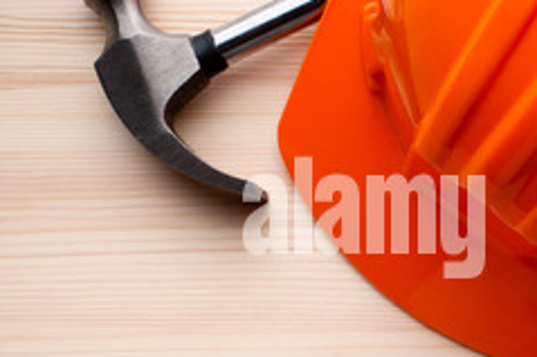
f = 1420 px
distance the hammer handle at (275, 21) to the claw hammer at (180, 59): 0.046 meters.
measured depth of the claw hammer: 0.645 meters.
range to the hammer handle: 0.647 meters.
